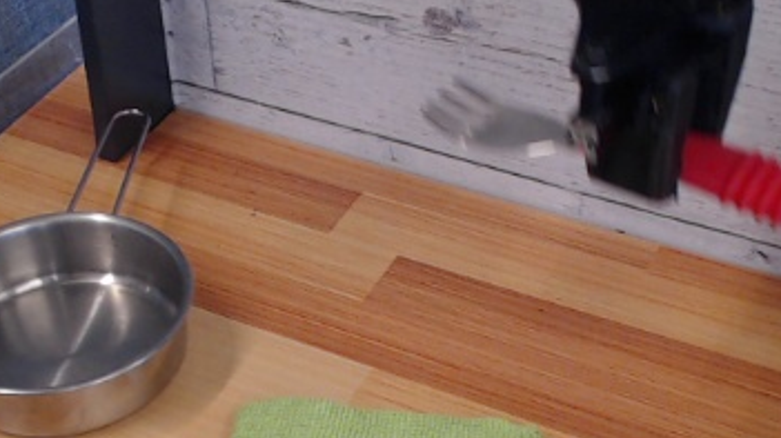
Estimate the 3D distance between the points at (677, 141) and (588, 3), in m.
0.048
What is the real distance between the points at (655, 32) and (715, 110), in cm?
6.1
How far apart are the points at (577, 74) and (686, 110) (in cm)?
4.8
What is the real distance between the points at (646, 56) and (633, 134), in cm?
3.3
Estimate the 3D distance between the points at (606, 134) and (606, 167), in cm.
4.8
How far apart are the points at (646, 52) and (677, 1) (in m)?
0.020
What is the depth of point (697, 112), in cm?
41.6
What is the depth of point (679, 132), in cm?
38.5
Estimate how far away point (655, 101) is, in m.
0.372
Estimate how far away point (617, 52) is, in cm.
35.4
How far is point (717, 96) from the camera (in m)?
0.408
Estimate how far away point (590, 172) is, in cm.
41.0
